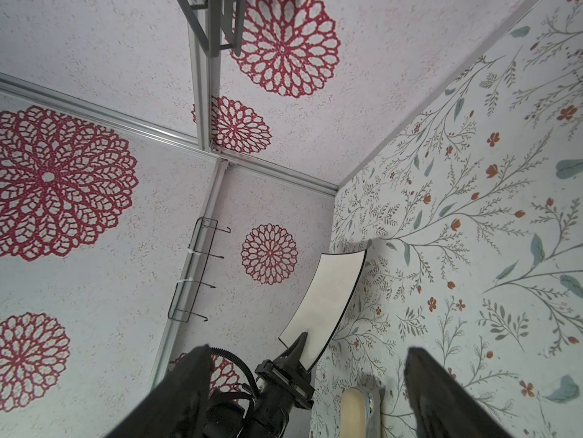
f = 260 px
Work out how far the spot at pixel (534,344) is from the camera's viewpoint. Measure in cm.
21.5 centimeters.

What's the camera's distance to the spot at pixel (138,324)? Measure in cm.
63.7 centimeters.

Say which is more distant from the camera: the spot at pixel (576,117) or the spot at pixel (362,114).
The spot at pixel (362,114).

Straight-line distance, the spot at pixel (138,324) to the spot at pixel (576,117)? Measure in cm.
81.8 centimeters.

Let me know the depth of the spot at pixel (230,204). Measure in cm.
78.0 centimeters.

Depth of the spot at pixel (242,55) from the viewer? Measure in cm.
49.6 centimeters.

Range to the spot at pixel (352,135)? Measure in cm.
63.1 centimeters.

